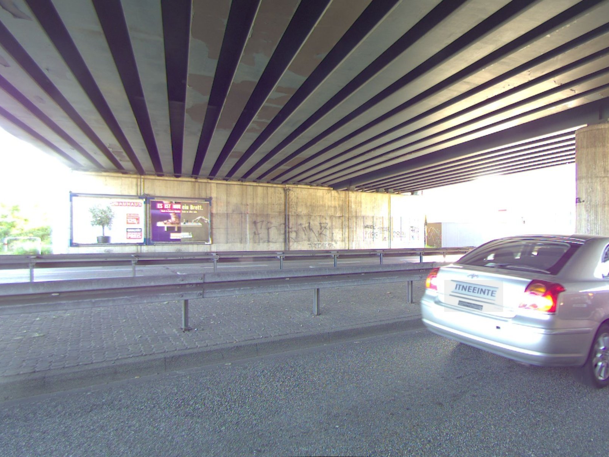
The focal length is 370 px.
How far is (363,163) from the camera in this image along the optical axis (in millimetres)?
21649

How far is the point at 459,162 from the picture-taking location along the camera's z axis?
2127cm

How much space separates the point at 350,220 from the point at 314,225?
3425 millimetres

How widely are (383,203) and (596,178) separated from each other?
2048 cm

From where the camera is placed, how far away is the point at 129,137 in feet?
52.3

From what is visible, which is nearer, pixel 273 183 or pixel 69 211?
pixel 69 211

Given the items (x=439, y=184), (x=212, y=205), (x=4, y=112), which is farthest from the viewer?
(x=439, y=184)

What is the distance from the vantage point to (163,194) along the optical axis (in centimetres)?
2348

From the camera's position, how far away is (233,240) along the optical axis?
2606cm

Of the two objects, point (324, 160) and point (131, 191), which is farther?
point (131, 191)

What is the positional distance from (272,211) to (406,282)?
2103 centimetres

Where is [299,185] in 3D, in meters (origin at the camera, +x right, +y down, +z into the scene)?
(-0.36, -3.13, 28.29)

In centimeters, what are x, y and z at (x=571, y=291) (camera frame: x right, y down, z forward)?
(244, 55, 326)

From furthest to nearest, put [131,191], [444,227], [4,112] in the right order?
[444,227], [131,191], [4,112]

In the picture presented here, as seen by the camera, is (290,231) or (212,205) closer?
(212,205)

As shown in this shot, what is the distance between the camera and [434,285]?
4.09 m

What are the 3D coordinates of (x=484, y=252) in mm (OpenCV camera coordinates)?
(2157, 273, 4360)

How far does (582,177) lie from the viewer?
1178cm

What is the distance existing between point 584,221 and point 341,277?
1056cm

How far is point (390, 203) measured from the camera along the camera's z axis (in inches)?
1270

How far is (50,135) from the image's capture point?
52.1 feet

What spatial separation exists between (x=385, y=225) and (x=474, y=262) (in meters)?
28.5

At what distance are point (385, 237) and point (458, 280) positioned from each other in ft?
94.1
